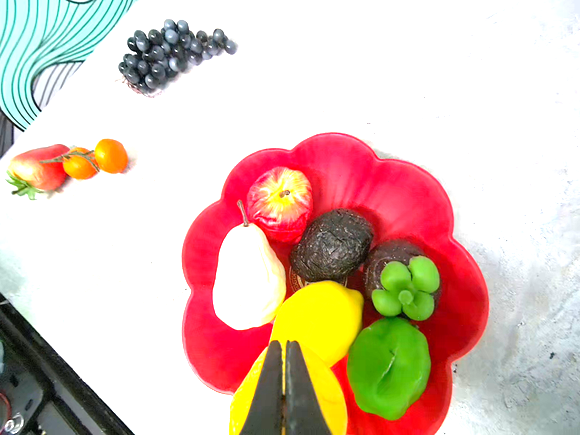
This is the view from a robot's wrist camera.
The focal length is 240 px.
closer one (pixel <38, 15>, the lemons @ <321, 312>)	lemons @ <321, 312>
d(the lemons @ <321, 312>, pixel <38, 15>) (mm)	663
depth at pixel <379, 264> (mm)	197
